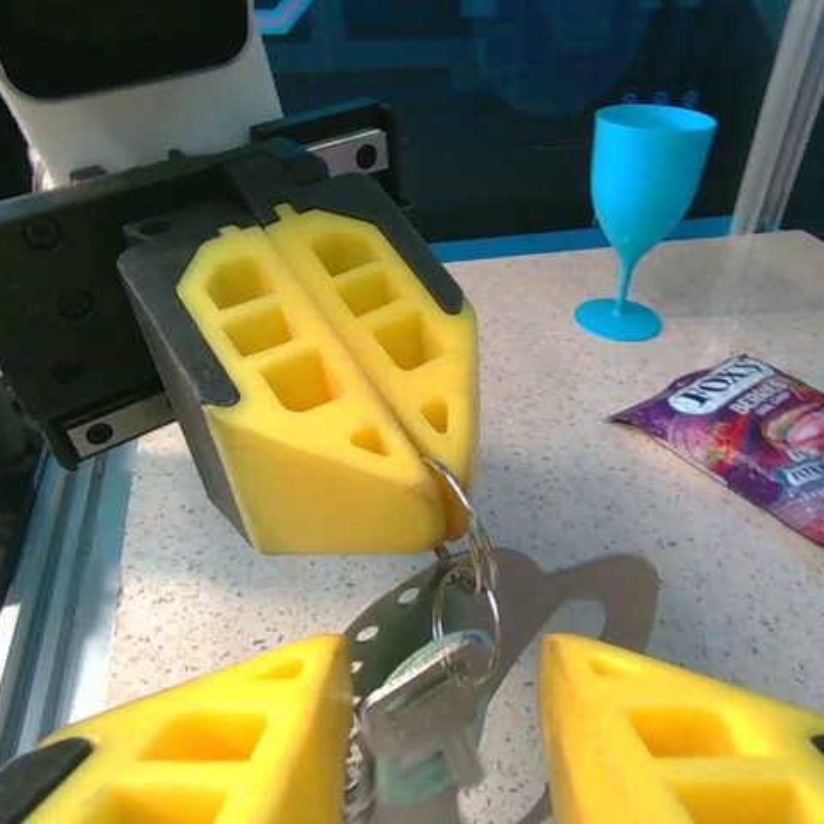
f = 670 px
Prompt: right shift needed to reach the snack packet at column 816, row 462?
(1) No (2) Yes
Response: 2

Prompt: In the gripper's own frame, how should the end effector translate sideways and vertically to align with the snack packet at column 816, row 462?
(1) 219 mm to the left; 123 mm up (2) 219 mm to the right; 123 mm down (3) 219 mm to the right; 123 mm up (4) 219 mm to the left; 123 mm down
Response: 2

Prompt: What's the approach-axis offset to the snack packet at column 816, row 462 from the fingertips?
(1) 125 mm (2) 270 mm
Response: 2

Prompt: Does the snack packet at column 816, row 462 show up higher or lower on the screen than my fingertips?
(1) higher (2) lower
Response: 1

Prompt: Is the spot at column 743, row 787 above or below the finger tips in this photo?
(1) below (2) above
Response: 1

